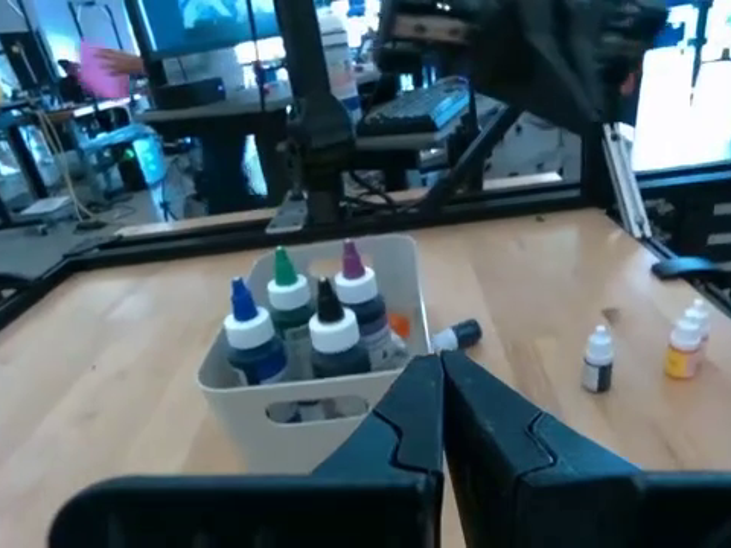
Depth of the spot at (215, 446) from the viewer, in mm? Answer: 348 mm.
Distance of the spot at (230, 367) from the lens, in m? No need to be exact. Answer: 0.32 m.
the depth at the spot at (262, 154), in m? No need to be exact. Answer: 1.09 m.
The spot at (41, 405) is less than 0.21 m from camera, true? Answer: No.
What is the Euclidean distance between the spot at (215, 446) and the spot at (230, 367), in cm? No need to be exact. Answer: 7 cm.
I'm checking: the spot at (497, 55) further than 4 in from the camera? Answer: Yes.
